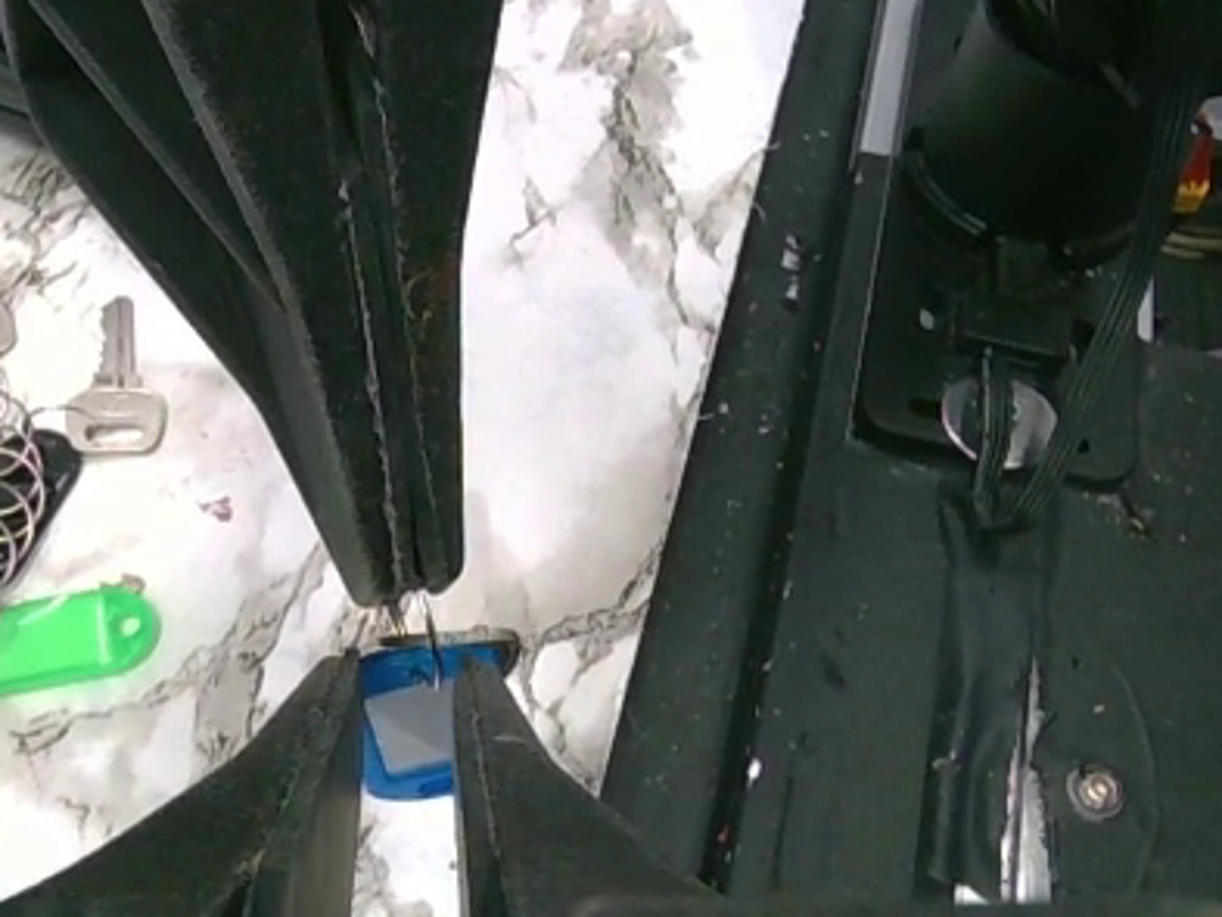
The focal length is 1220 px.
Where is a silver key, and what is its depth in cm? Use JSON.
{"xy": [116, 418], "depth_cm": 31.5}
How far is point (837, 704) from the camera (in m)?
0.28
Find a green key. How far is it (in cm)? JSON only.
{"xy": [82, 635], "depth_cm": 28.0}
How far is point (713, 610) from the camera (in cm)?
29.7
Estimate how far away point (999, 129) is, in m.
0.32
